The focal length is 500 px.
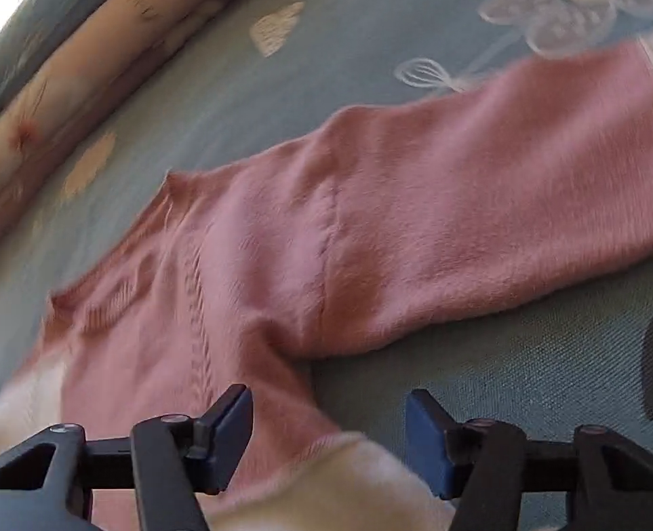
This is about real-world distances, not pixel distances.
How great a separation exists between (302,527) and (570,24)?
297 mm

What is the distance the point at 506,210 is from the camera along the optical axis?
196 mm

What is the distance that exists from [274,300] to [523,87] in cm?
16.2

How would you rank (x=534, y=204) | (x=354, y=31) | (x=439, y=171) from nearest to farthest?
(x=534, y=204) → (x=439, y=171) → (x=354, y=31)

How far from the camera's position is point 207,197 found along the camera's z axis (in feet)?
1.197

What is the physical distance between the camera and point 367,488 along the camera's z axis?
0.169m

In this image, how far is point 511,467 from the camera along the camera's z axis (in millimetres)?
76

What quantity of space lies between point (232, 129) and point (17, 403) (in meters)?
0.330

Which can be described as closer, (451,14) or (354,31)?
(451,14)

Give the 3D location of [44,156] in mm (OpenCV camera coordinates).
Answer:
(-539, -211, 844)

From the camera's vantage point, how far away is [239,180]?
1.144 ft

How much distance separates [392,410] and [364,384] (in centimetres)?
1.9

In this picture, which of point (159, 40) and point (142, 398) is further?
point (159, 40)

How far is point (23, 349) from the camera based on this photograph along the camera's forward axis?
0.494 m

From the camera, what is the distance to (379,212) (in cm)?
24.2

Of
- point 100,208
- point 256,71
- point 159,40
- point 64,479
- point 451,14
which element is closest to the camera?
point 64,479

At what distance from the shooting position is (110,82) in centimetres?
78.8

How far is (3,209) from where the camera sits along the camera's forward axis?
2.954 feet

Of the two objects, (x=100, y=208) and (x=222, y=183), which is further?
(x=100, y=208)

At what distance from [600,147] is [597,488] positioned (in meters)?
0.158

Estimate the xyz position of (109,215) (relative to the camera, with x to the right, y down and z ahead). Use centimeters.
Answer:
(-24.0, -5.7, 52.3)

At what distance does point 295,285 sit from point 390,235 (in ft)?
0.169

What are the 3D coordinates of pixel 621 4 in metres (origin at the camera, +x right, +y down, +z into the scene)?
(0.172, -0.155, 0.231)
